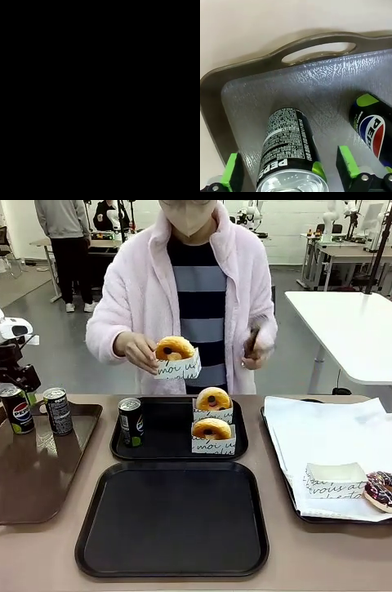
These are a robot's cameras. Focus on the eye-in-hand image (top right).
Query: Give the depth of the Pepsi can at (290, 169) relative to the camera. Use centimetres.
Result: 10.5 centimetres
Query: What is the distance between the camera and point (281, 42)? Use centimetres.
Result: 19.5 centimetres
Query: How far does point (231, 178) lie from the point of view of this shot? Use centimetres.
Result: 10.7 centimetres
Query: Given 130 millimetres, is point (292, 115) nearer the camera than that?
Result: Nope
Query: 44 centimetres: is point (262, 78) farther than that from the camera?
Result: Nope
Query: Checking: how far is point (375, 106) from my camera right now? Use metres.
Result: 0.182 metres
